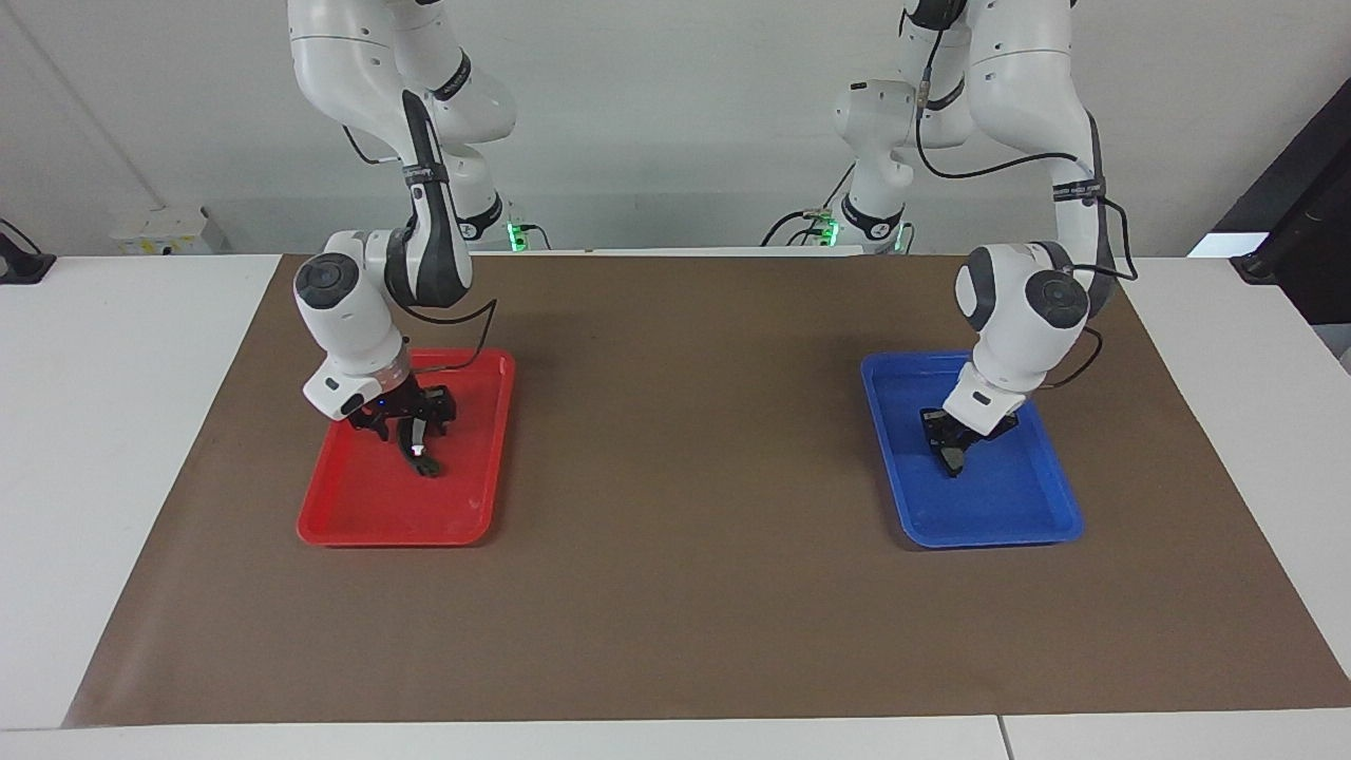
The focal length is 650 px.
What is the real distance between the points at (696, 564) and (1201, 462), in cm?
80.9
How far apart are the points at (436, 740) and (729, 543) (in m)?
0.44
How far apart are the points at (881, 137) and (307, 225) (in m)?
1.66
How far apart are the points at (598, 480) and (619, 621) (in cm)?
20.7
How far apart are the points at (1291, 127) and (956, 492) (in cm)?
178.1
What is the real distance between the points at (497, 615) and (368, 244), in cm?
49.8
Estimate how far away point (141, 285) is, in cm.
116.8
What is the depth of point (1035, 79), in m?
0.73
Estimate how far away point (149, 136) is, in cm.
167.2
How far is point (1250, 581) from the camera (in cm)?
90.4
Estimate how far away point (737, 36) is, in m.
1.54
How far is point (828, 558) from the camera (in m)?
0.91
